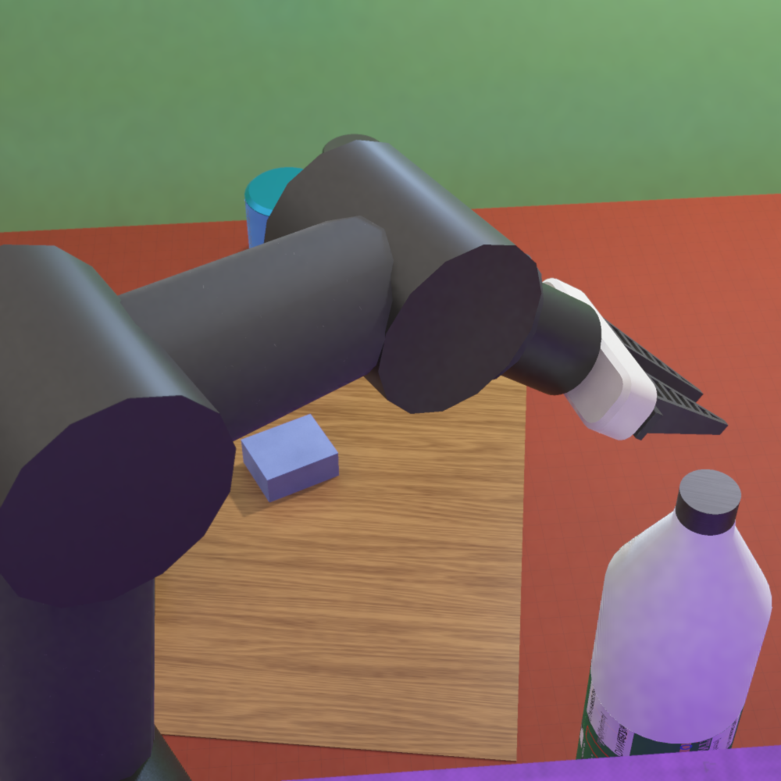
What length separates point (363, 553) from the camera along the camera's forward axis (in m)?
1.064

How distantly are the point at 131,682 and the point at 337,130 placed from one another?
93.2 cm

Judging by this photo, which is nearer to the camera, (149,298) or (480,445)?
(149,298)

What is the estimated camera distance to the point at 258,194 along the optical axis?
1.216 meters

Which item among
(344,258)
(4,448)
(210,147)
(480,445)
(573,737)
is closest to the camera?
(4,448)

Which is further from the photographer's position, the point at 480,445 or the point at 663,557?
the point at 480,445

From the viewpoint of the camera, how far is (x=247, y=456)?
1116mm

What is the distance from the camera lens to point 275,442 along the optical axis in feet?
3.654

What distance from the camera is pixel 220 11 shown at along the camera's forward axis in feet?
4.519

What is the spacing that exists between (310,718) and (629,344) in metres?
0.336

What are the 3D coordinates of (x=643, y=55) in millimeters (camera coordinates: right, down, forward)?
(262, -347, 1449)

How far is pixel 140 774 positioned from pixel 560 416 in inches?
22.55

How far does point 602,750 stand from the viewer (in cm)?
80.5

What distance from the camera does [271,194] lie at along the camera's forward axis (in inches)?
47.92

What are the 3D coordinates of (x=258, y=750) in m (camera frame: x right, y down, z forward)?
(-0.088, 0.242, 0.940)

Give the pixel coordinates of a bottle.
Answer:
[677, 631]

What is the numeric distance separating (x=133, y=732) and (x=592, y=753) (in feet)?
0.942

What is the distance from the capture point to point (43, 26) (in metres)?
1.373
